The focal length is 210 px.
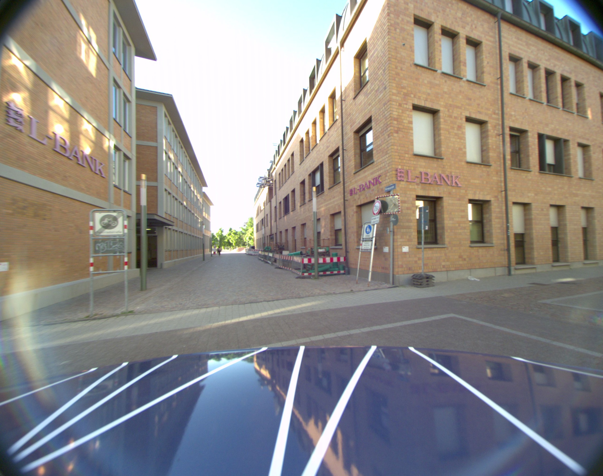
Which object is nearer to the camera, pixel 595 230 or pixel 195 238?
pixel 595 230

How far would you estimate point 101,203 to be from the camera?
9.13 meters

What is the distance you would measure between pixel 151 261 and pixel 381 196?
20.3 m

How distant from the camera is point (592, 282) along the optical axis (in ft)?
27.8

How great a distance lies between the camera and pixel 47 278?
6418 mm

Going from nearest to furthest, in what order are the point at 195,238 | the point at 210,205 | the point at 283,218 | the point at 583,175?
the point at 583,175 → the point at 283,218 → the point at 195,238 → the point at 210,205

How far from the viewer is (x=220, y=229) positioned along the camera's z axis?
79630mm

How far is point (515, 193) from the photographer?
10.3 meters

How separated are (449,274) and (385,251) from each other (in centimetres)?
296

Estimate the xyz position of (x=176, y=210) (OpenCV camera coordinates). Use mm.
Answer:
(-12836, -3026, 21540)

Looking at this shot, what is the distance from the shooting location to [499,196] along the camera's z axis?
32.6ft

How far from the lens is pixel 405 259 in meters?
8.12

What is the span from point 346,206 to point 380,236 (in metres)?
3.10

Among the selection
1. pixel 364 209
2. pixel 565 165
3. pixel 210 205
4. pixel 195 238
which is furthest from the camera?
pixel 210 205

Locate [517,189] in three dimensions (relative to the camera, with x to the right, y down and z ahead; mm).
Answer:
(10558, -2495, 10406)

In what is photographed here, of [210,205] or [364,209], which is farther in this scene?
[210,205]

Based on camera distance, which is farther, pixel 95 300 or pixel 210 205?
pixel 210 205

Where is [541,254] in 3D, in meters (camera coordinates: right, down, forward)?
(12.28, 0.73, 10.89)

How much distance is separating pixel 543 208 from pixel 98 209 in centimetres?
2119

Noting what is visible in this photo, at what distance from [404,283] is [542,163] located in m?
11.1

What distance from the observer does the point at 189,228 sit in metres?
27.2

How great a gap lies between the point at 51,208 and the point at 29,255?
63.7 inches

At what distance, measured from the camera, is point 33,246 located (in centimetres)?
598
